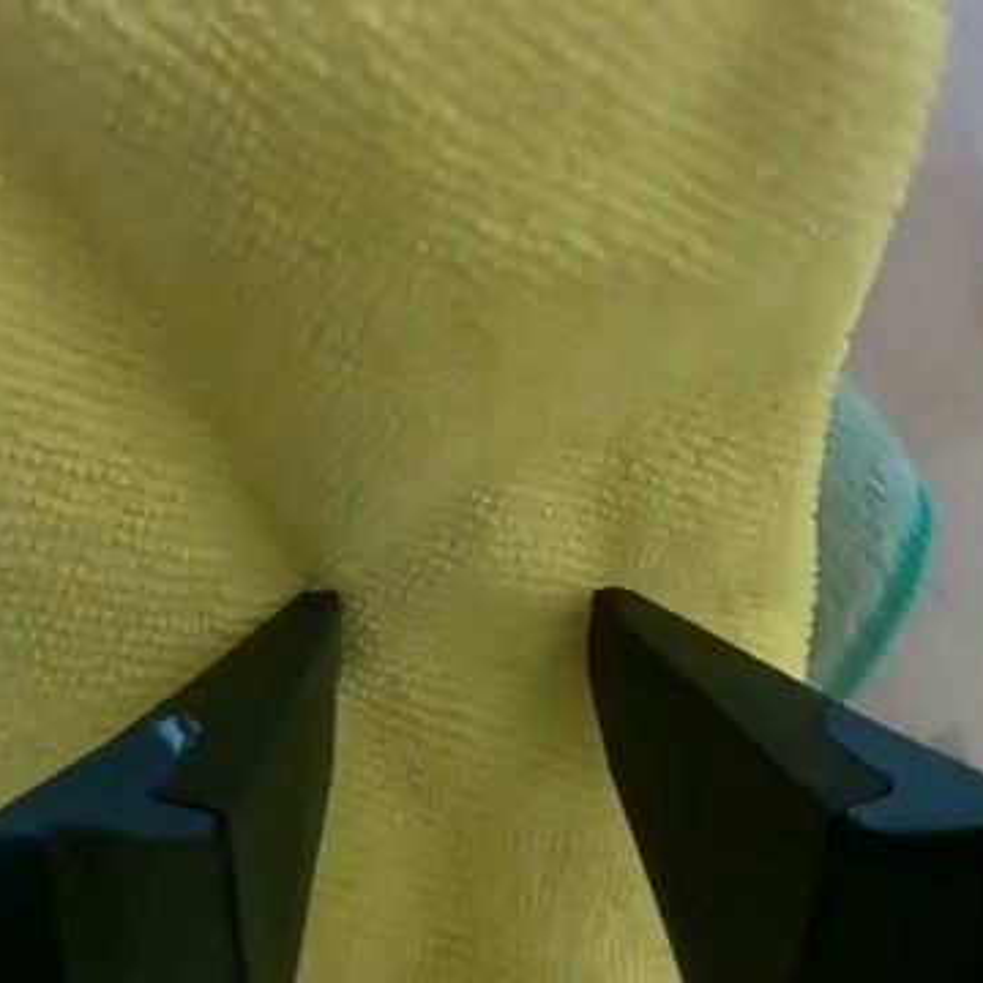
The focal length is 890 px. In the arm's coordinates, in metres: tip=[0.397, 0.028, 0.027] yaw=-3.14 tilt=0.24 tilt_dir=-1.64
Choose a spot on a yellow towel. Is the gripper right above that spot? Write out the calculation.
Yellow towel: at (94, 318)
Where the gripper would land: (487, 629)
Offset right in the picture ≈ -0.046 m
Offset up in the picture ≈ 0.038 m
Picture right, in the arm's axes = (cos(yaw), sin(yaw)) = (cos(-3.14), sin(-3.14)) = (-1.000, -0.002)
Picture up, in the arm's axes = (-sin(yaw), cos(yaw)) = (0.002, -1.000)
Move = offset right · picture right + offset up · picture up = -0.046 · (-1.000, -0.002) + 0.038 · (0.002, -1.000) = (0.046, -0.038) m
Goal = tip + move = (0.397, 0.028) + (0.046, -0.038) = (0.443, -0.010) m
Distance to move = √(0.046² + (-0.038)²) = 0.060 m
Lined up (within 0.02 m)? 0.060 ≥ 0.02, so no
